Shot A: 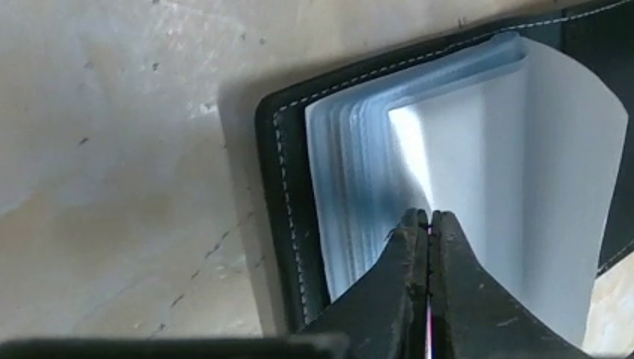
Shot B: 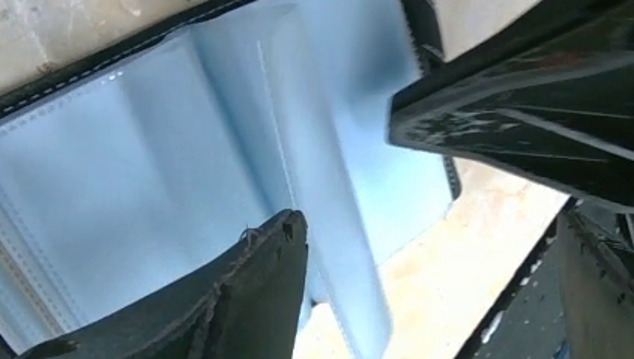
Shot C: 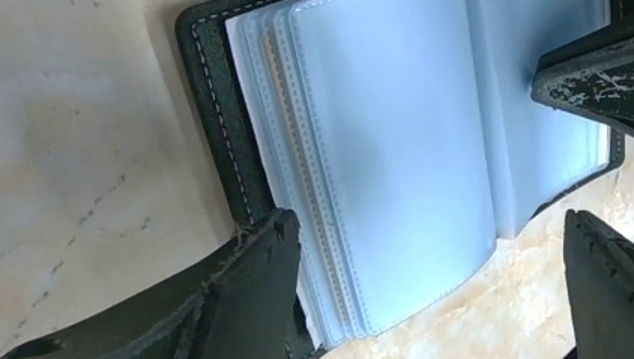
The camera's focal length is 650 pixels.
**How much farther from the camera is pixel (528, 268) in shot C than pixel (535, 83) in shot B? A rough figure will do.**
80 mm.

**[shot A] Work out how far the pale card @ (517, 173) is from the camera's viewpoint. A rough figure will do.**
Approximately 190 mm.

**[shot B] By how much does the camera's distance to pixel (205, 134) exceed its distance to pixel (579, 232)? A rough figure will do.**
Approximately 58 mm.

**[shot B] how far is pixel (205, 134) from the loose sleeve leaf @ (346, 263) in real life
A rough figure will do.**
Approximately 52 mm.

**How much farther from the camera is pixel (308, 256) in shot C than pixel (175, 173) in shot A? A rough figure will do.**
37 mm.

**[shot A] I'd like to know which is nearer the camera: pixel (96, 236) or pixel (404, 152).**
Pixel (96, 236).

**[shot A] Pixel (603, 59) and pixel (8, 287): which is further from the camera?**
Pixel (603, 59).

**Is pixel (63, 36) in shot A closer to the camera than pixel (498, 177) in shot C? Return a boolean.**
True

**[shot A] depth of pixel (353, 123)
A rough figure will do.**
Approximately 150 mm.

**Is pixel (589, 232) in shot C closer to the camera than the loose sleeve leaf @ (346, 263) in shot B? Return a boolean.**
True

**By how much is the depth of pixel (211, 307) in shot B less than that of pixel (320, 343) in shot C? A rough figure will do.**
90 mm.

